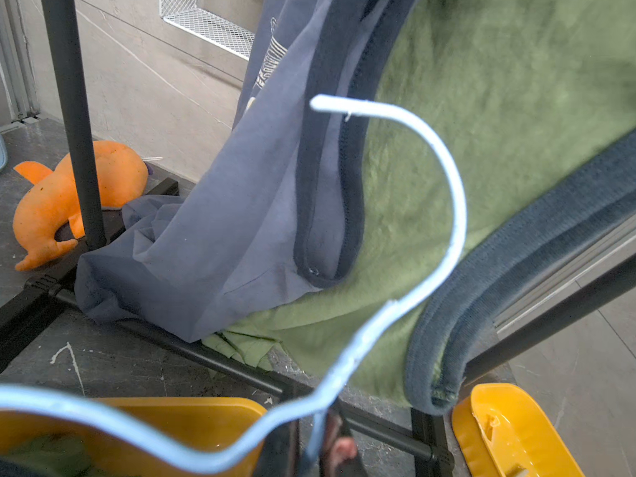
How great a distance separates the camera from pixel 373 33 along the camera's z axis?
0.407ft

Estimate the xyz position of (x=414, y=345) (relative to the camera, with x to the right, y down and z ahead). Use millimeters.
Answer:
(56, 58, 165)

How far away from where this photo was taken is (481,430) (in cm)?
40.9

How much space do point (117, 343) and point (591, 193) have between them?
45.3cm

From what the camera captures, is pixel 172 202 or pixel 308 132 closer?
pixel 308 132

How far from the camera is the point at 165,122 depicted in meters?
0.577

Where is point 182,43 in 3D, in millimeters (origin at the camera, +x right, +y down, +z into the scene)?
(-240, -322, 493)

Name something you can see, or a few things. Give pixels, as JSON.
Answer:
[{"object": "wire hanger", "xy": [461, 203]}]

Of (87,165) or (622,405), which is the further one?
(622,405)

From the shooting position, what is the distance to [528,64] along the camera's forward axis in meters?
0.129

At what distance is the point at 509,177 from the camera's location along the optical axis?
13.1cm

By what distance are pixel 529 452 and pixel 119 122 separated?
3.183 ft

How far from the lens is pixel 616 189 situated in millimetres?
102

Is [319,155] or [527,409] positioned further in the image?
[527,409]

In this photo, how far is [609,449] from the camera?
1.578 ft

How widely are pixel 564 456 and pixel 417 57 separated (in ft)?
1.948

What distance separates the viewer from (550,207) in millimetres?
118

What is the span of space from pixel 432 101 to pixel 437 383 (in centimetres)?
15.6
